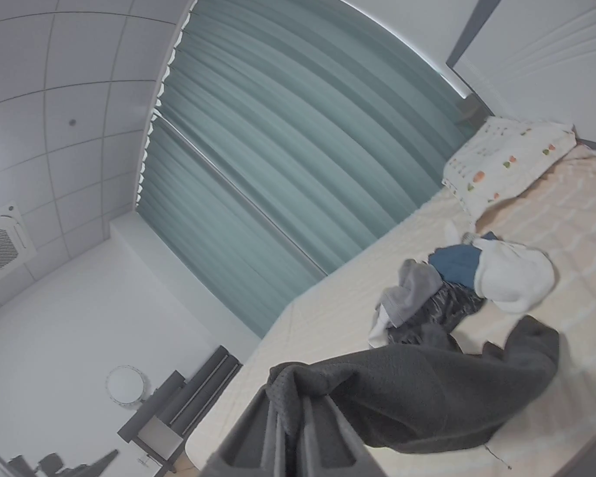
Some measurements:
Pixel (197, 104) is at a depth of 1.9 m.
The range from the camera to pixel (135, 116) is 1.9 m.
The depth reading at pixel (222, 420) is 0.9 m.
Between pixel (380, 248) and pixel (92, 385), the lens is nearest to pixel (380, 248).
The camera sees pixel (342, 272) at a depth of 1.5 m.
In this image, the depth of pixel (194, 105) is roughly 1.9 m.
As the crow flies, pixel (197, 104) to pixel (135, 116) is 0.8 m.
